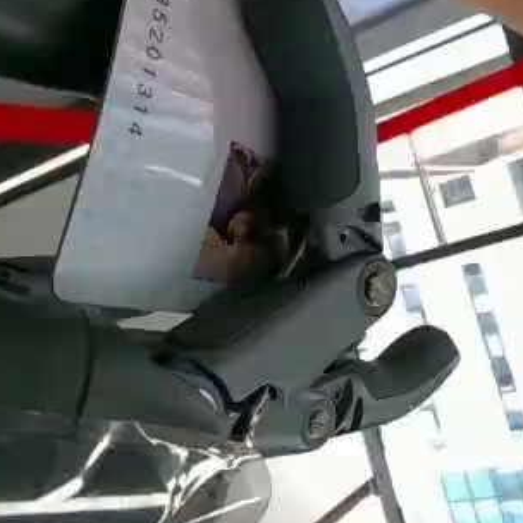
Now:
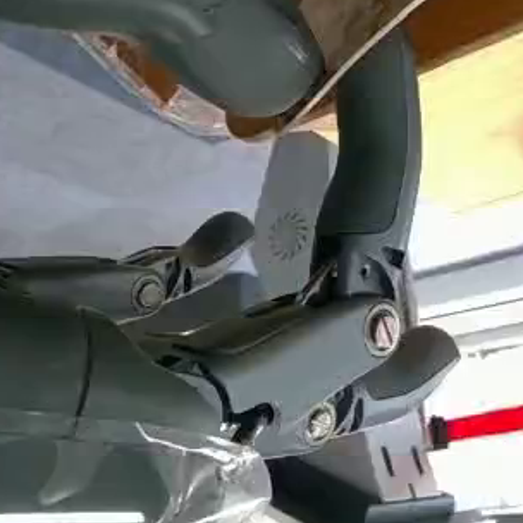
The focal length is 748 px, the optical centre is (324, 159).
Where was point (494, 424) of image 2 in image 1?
[392, 130]
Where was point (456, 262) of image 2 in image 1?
[364, 21]
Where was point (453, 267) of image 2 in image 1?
[362, 28]
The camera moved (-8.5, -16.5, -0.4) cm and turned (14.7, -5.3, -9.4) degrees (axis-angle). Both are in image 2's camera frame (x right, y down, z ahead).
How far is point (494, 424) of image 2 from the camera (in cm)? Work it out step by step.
Match in image 1: (392, 130)
Lens distortion: small
Corrected for the turn = (392, 130) rotated by (-14.7, 5.3, 9.4) degrees = (453, 343)
Shift in y = 343 − 424 = -81 px
Pixels from centre = 343 − 159 = 184 px
Depth = (focal length × move down − pixels from centre × move ahead) / shift = (748 × (-16.5) − 184 × (-0.4)) / (-81) = (-12342 − (-73.6)) / (-81) = -12268.4 / (-81) = 151.5 cm
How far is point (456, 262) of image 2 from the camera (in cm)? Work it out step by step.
Match in image 1: (364, 21)
Lens distortion: small
Corrected for the turn = (364, 21) rotated by (-14.7, 5.3, 9.4) degrees = (439, 227)
Shift in y = 227 − 262 = -35 px
Pixels from centre = 227 − 159 = 68 px
Depth = (focal length × move down − pixels from centre × move ahead) / shift = (748 × (-16.5) − 68 × (-0.4)) / (-35) = (-12342 − (-27.2)) / (-35) = -12314.8 / (-35) = 351.9 cm
